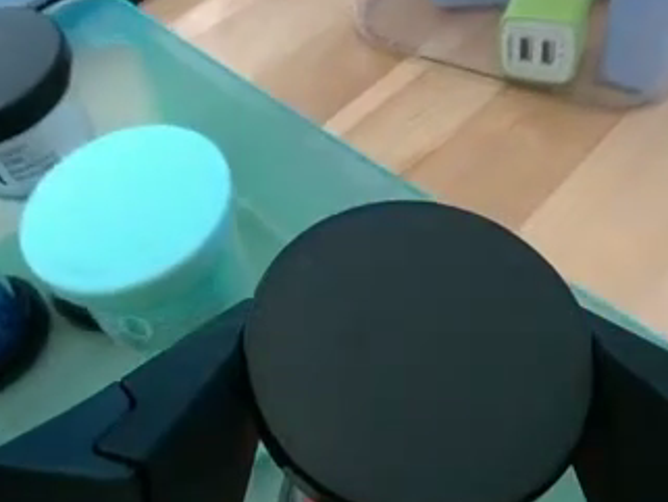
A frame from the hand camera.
1. Estimate the camera's range to the black-capped jar at (x=415, y=361). In millimetres, please.
88 mm
2. How much distance lies between the black-capped jar at (x=415, y=361) and the point at (x=98, y=448), point to point? In millimetres, please.
42 mm
3. need distance the point at (x=238, y=417) to the point at (x=546, y=346)
In millimetres, please.
41 mm
4. Let me check the distance from the point at (x=329, y=228) to the point at (x=198, y=388). In millimetres, please.
33 mm
5. What distance is the point at (x=329, y=228) from the camera at? In millimetres, please.
98 mm
6. What depth would a depth sensor at the camera report for the point at (x=238, y=417)? In millimetres, please.
88 mm
